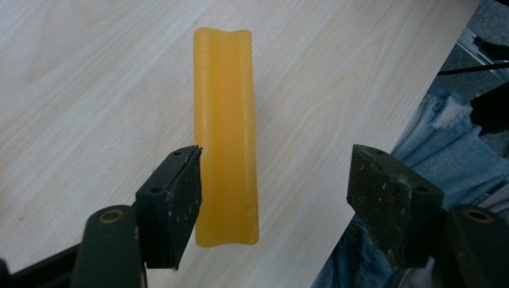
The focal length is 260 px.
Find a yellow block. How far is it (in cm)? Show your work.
Position in the image: (225, 119)
Edge pixels: (224, 31), (227, 242)
Span in pixels = √((227 − 224)² + (242 − 31)²) = 211 px
Actual span ≈ 10.5 cm
Depth = focal length × actual span / span in pixels = 260 × 10.5 / 211 = 12.9 cm
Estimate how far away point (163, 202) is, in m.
0.068
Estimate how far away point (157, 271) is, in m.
0.170
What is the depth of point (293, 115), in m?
0.209
